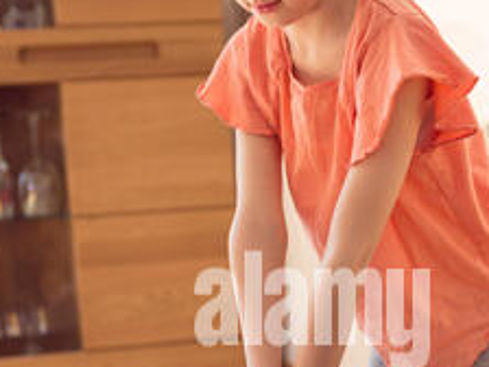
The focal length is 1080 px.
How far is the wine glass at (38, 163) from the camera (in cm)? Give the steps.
Opposite edges: (34, 110), (40, 218)
Real size ≈ 29.3 cm
Size in the image = √((40 − 34)² + (218 − 110)²) = 108 px
Depth = focal length × real size ÷ size in the image = 1080 × 29.3 ÷ 108 = 293.0 cm
